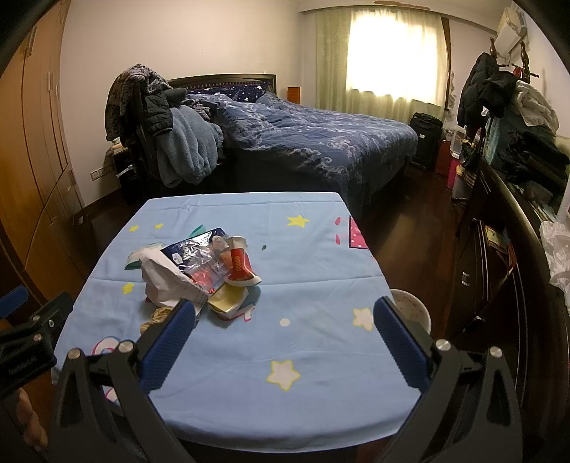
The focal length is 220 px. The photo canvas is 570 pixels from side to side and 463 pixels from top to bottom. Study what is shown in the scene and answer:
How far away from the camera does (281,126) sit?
1070 millimetres

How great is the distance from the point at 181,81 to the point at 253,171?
1864 millimetres

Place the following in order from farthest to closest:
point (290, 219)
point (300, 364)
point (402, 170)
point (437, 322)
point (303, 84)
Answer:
1. point (303, 84)
2. point (402, 170)
3. point (437, 322)
4. point (290, 219)
5. point (300, 364)

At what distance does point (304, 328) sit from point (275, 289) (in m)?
0.08

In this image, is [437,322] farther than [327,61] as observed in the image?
No

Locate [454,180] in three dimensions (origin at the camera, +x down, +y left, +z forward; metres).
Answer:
(-0.608, -1.794, 1.770)

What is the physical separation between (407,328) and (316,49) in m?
4.06

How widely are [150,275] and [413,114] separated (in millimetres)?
3267

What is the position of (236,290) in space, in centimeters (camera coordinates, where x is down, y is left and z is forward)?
(7.5, 7.1, 29.9)

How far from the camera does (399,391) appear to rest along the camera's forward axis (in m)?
0.19

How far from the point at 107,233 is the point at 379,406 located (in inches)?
76.75

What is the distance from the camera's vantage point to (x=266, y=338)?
0.26 m

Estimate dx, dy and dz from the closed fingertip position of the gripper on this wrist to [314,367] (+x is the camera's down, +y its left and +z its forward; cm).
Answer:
(12.0, -3.2, 9.9)

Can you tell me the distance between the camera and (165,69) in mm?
1560

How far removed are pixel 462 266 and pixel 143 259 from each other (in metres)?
1.27

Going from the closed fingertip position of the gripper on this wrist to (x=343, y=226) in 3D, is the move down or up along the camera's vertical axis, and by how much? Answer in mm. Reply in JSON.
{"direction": "up", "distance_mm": 59}

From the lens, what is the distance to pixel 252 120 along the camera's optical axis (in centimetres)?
98.6

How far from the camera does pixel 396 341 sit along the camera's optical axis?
81 mm

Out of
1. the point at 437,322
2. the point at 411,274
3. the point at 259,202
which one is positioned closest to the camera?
the point at 259,202

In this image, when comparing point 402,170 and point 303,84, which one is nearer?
point 402,170

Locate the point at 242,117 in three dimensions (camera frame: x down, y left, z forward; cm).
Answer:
(-59.7, 21.9, 96.3)

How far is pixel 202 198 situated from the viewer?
566 millimetres

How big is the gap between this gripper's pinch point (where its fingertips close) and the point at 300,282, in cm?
21.3

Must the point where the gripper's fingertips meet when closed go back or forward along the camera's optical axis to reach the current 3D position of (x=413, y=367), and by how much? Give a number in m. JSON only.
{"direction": "back", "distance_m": 0.066}

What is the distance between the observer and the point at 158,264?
0.27 m

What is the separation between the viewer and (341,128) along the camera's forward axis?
1028 mm
